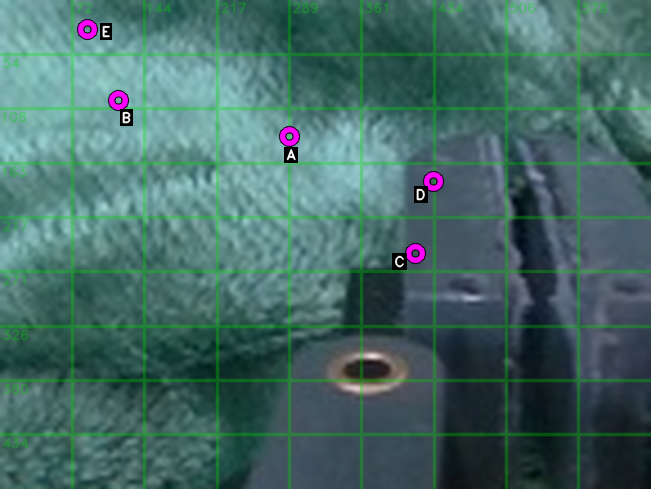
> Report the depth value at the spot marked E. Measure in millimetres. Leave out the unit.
104
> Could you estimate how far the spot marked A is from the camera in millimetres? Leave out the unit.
101
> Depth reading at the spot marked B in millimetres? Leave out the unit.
100
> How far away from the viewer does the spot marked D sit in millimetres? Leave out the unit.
91
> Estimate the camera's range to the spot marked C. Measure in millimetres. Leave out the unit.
81
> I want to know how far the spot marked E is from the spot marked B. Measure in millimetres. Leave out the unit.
10
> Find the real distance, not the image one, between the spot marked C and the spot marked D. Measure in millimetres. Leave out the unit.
12
